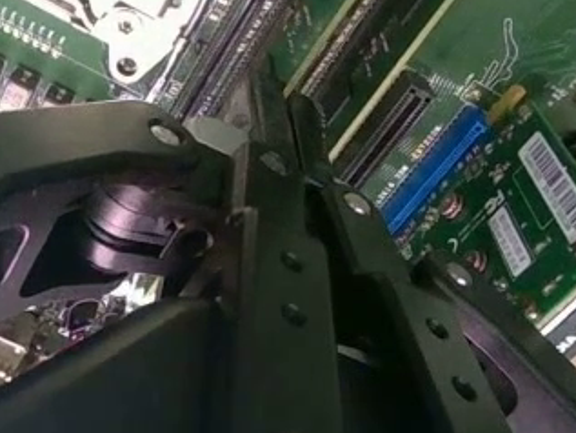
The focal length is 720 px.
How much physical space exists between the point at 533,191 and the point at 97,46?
112 millimetres

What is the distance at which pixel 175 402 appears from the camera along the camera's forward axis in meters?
0.076

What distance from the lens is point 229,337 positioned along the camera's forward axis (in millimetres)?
82

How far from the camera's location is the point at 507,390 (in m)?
0.113

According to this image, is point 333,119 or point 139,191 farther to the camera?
point 333,119

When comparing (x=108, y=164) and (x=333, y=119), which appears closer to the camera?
(x=108, y=164)

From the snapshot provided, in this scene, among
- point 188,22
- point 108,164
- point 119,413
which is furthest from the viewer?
point 188,22

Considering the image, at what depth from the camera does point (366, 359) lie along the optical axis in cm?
10.0

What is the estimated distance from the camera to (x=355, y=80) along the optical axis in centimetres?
17.9

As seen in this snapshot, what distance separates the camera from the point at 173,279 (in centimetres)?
11.5

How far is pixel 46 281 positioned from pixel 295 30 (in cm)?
9.5

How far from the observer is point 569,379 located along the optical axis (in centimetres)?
11.3

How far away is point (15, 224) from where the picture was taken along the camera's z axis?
0.093 metres

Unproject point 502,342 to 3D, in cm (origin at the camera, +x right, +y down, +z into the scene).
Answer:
(3.2, 1.9, 11.4)

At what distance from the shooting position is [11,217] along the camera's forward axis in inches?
3.53

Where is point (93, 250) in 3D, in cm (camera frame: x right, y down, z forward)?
(-3.1, 0.5, 11.2)

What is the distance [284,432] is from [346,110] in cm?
11.6

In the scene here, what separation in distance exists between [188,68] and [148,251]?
85mm

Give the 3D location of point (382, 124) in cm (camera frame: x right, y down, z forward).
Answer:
(2.4, -2.4, 18.9)

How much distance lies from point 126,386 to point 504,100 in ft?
0.459

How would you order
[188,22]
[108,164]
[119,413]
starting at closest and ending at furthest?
1. [119,413]
2. [108,164]
3. [188,22]

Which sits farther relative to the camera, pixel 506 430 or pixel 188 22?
pixel 188 22

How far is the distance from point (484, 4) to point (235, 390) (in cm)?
13.7
